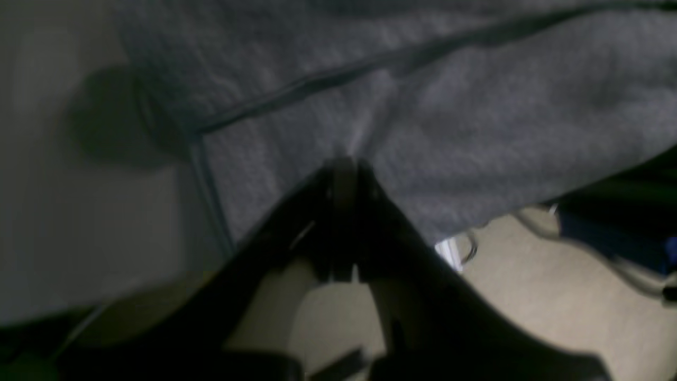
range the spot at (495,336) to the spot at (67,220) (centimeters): 14.6
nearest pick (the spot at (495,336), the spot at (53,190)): spot at (495,336)
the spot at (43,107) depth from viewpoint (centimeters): 10.0
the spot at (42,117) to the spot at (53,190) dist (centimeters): 2.7
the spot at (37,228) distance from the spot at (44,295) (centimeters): 2.8
